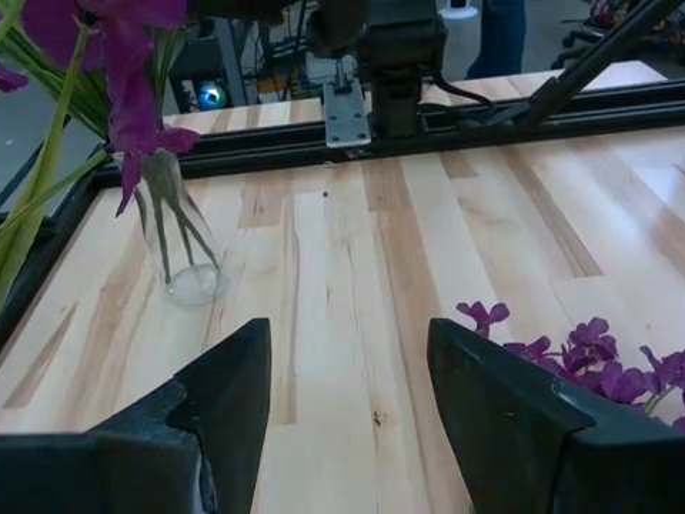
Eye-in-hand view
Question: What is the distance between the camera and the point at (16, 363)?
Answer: 34.9 centimeters

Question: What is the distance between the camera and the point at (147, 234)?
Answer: 34.9 centimeters

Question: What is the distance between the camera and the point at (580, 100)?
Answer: 56.9 centimeters

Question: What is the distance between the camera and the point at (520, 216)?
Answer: 44.2 centimeters

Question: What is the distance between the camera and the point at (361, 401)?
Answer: 30.7 centimeters

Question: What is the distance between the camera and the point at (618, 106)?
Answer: 56.8 centimeters

